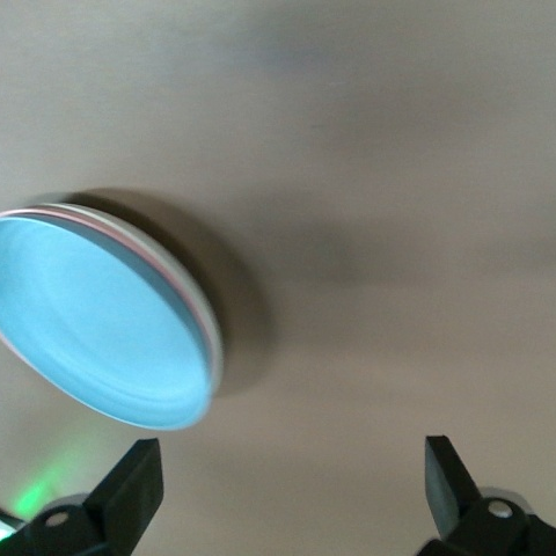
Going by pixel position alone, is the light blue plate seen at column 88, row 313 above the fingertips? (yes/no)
Yes.
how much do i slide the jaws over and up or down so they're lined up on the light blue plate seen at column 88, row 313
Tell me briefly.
Correction is 17.2 cm to the left and 1.2 cm up.
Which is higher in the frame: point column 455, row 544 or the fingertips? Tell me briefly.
In the frame, the fingertips appear higher than point column 455, row 544.
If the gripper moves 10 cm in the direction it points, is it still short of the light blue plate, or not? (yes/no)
Yes
